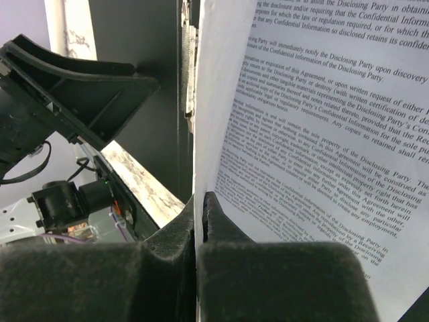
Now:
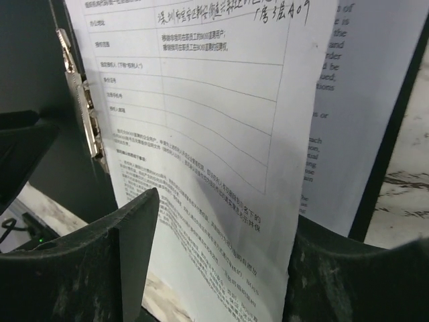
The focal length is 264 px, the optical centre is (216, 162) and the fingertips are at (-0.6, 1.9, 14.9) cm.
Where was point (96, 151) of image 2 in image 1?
[191, 108]
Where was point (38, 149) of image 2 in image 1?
[139, 97]
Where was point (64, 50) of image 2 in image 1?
[182, 5]
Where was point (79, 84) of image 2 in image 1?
[192, 38]
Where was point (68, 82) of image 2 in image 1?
[177, 38]
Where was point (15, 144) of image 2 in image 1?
[122, 89]
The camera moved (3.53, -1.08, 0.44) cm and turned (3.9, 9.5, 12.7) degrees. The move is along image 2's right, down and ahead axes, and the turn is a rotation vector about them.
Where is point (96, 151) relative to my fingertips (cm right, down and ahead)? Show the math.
Same point in image 1: (191, 108)
Lens distortion: small
Corrected for the turn = (191, 108) rotated by (-3.9, -9.5, -12.7) degrees = (137, 137)
Parallax in x = 137 − 96 = 41 px
Pixels from centre = 137 − 216 = -79 px
Depth = (focal length × move right − pixels from centre × move ahead) ÷ parallax = (264 × 3.53 − (-79) × 0.44) ÷ 41 = (931.92 − (-34.76)) ÷ 41 = 966.68 ÷ 41 = 23.6 cm
Right of the camera = (x − centre x) × depth ÷ focal length = (96 − 216) × 23.6 ÷ 264 = -10.7 cm
Down from the camera = (y − centre y) × depth ÷ focal length = (151 − 162) × 23.6 ÷ 264 = -1.0 cm
From the fingertips = (right, down, depth) − fingertips = (-10.7, -1.0, 23.6) − (-0.6, 1.9, 14.9) = (-10.1, -2.9, 8.7) cm
Would closing now pinch that exact spot? no
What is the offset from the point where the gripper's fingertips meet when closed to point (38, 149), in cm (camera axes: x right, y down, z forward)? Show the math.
Same point in image 1: (139, 97)
Lens distortion: small
Corrected for the turn = (139, 97) rotated by (-3.9, -9.5, -12.7) degrees = (79, 136)
Parallax in x = 79 − 38 = 41 px
Pixels from centre = 79 − 216 = -137 px
Depth = (focal length × move right − pixels from centre × move ahead) ÷ parallax = (264 × 3.53 − (-137) × 0.44) ÷ 41 = (931.92 − (-60.28)) ÷ 41 = 992.2 ÷ 41 = 24.2 cm
Right of the camera ≈ -16.6 cm
Down from the camera ≈ -1.3 cm
From the fingertips = (right, down, depth) − fingertips = (-16.6, -1.3, 24.2) − (-0.6, 1.9, 14.9) = (-16.0, -3.2, 9.3) cm
Would closing now pinch that exact spot? no
